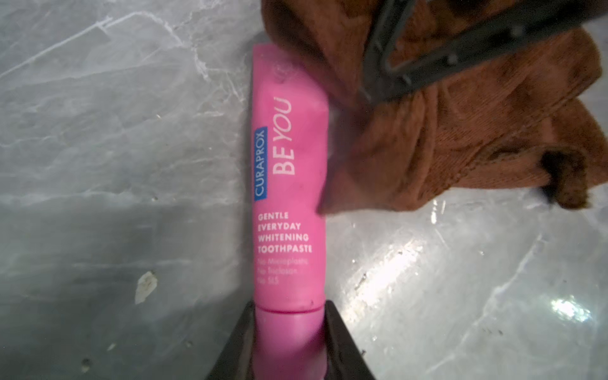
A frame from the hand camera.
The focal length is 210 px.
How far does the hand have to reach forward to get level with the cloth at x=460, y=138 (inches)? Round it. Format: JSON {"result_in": 2}
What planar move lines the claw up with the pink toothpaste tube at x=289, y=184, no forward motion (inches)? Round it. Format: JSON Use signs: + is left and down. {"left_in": 0, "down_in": -2}
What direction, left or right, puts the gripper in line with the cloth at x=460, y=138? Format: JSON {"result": "right"}
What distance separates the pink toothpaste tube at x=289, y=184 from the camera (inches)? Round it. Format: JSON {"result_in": 3}
